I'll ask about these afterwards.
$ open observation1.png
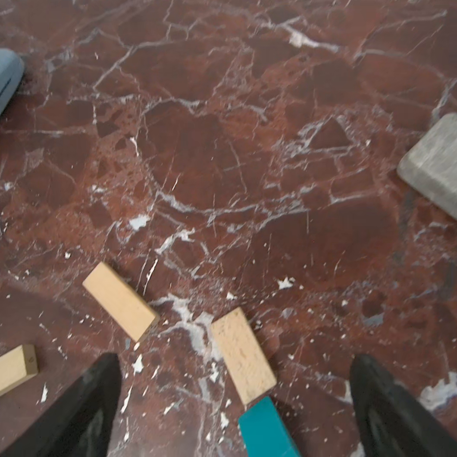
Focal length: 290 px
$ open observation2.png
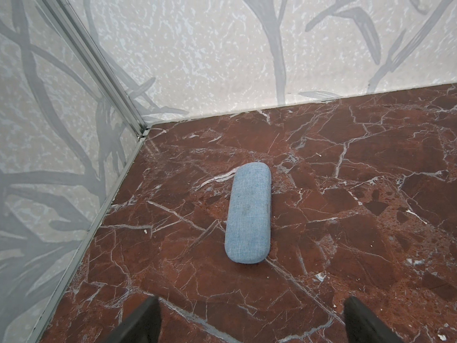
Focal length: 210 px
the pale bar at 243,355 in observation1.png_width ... 1.2 inches
